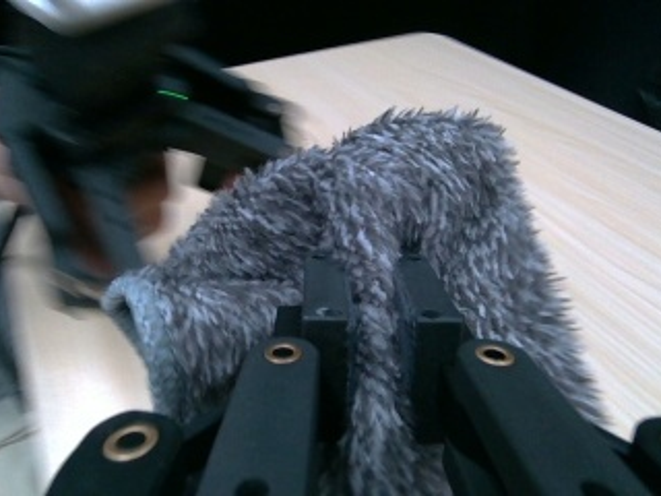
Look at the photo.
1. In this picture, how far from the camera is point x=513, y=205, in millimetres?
approximately 113 mm
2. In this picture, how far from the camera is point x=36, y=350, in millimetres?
approximately 247 mm
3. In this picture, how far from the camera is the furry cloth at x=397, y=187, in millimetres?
approximately 98 mm
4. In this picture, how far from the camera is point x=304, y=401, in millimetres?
approximately 59 mm
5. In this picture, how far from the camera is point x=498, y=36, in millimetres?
approximately 1447 mm
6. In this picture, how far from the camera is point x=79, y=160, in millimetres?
approximately 146 mm
